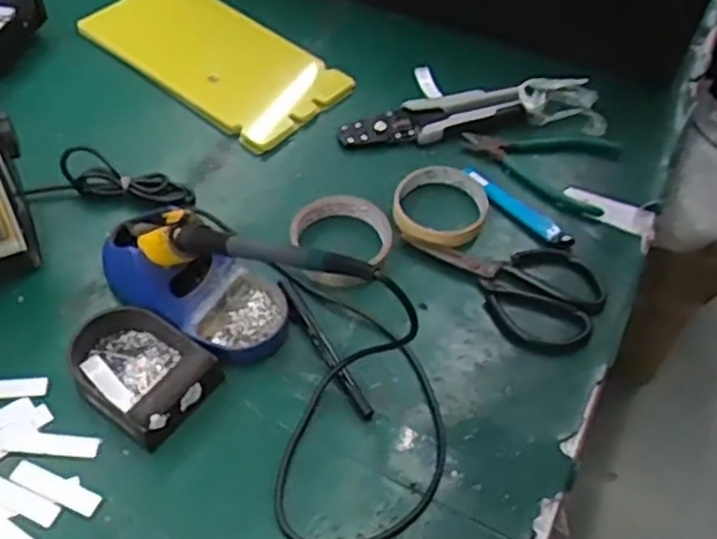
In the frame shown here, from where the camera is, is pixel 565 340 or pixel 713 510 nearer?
pixel 565 340

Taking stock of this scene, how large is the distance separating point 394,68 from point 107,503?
0.493m

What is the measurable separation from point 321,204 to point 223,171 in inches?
4.09

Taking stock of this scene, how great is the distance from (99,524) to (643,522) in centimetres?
116.8

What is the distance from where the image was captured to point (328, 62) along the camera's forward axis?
2.561 ft

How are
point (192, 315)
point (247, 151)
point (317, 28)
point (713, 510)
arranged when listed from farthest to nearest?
point (713, 510) > point (317, 28) > point (247, 151) > point (192, 315)

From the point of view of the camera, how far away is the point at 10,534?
486 mm

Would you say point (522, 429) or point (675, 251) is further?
point (675, 251)

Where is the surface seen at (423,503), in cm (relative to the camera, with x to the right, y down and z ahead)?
(4.4, 15.8, 51.1)

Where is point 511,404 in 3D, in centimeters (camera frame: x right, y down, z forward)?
(11.3, 10.0, 55.8)

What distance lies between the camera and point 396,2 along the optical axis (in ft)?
2.558

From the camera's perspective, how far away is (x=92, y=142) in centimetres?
72.1

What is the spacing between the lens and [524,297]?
616mm

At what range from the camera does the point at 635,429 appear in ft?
4.314

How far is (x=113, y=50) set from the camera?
0.768m

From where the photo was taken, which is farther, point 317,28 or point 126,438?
point 317,28

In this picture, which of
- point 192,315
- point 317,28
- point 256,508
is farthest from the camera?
point 317,28

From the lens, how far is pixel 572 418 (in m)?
0.555

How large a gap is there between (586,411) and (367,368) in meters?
0.168

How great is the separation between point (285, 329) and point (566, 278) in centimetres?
23.7

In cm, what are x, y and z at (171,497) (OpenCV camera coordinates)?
(-12.6, 15.4, 50.8)

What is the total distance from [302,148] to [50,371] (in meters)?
0.300

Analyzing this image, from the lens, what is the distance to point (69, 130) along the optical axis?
727 millimetres
